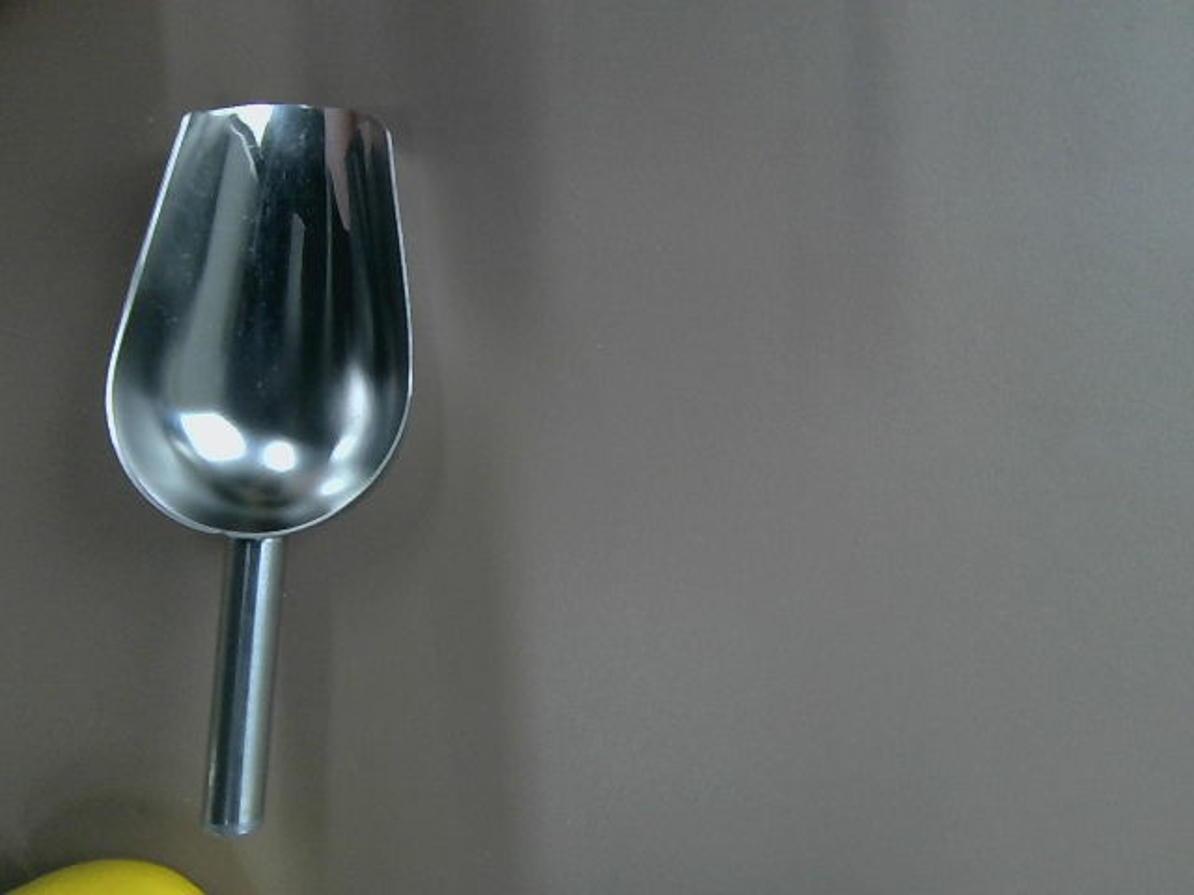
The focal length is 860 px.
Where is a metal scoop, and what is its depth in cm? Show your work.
Position in the image: (258, 373)
Opposite edges: (109, 426), (360, 491)
Apparent size = sqrt((360 - 109)^2 + (491 - 426)^2) = 259 px
Physical size ≈ 8.2 cm
Distance from the camera = focal length * physical size / apparent size = 860 * 8.2 / 259 = 27.2 cm
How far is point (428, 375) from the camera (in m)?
0.315
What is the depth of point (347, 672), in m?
0.329
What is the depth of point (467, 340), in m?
0.313
